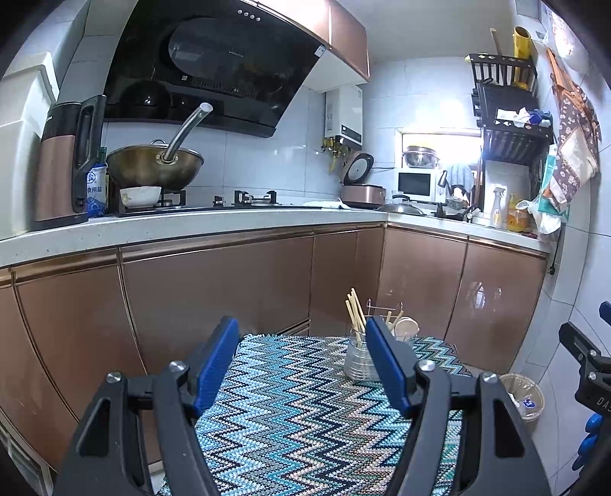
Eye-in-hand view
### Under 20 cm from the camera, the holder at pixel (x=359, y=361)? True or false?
false

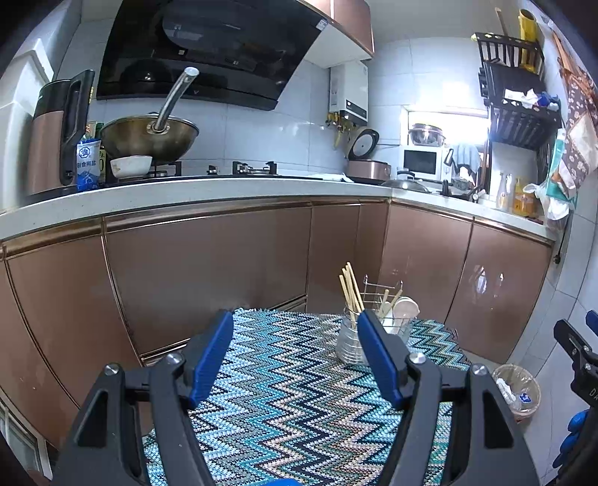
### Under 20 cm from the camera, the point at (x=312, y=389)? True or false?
false

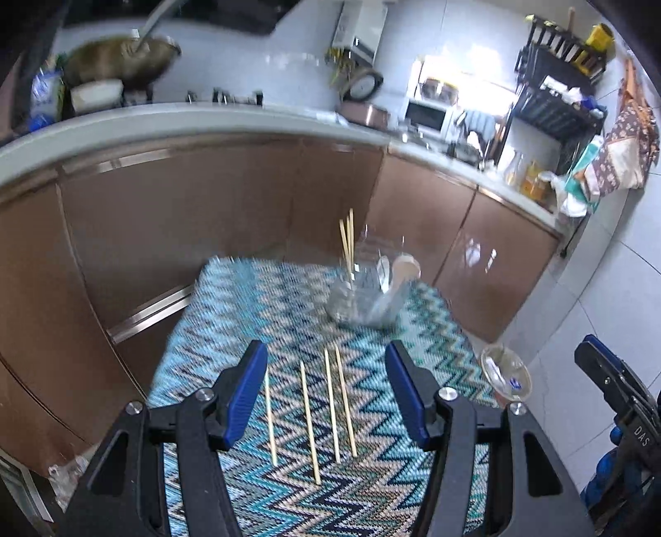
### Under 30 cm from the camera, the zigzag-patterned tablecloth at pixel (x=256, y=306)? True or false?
false

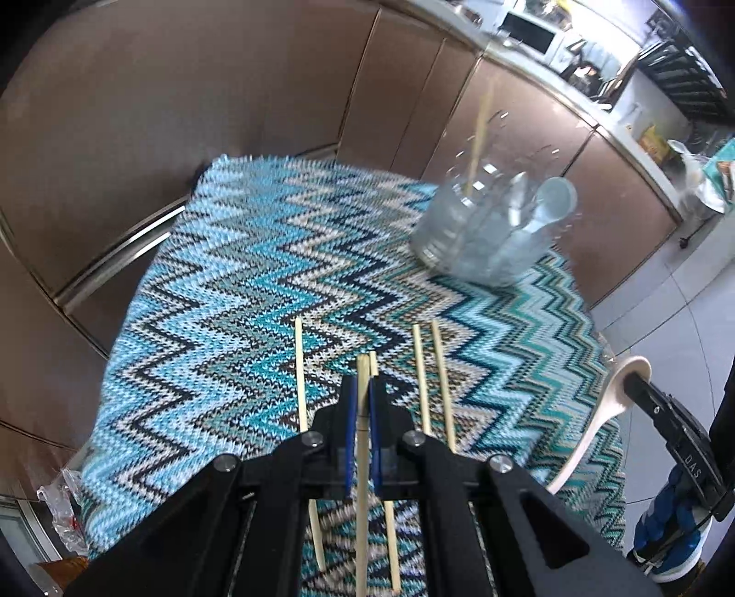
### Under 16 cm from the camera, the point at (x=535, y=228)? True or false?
false

